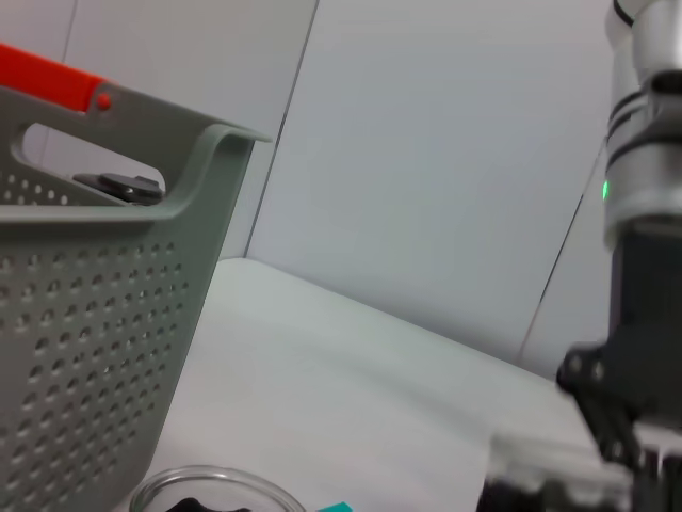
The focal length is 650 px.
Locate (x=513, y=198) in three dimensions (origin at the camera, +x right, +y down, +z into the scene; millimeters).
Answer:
(215, -73, 784)

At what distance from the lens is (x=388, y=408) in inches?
20.99

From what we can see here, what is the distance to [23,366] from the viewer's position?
21.4 cm

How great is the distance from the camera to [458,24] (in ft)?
2.54

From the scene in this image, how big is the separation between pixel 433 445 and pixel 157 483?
22.6cm

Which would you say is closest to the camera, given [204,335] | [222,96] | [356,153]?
[204,335]

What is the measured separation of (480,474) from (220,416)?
0.19 m

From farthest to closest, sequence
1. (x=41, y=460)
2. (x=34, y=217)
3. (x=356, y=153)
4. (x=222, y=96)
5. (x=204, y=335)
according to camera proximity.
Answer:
(x=356, y=153)
(x=222, y=96)
(x=204, y=335)
(x=41, y=460)
(x=34, y=217)

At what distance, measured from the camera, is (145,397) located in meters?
0.30

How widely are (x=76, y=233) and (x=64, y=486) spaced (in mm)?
116

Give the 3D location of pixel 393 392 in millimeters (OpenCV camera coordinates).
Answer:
(52, 116, 571)

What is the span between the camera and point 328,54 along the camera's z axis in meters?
0.82

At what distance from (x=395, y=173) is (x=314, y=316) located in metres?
0.22

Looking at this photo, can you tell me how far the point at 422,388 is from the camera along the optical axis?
1.965 ft

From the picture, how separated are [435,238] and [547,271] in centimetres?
13.9

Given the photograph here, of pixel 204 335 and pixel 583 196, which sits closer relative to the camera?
pixel 204 335

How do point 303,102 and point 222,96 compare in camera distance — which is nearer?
point 222,96

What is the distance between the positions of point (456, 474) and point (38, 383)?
0.32 meters

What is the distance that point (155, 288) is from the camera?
268 mm

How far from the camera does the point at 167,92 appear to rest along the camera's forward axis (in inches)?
24.48

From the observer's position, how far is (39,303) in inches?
8.25

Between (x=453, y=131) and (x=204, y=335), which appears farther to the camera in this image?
(x=453, y=131)

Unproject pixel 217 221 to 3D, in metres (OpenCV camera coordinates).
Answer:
(-0.053, -0.017, 0.296)
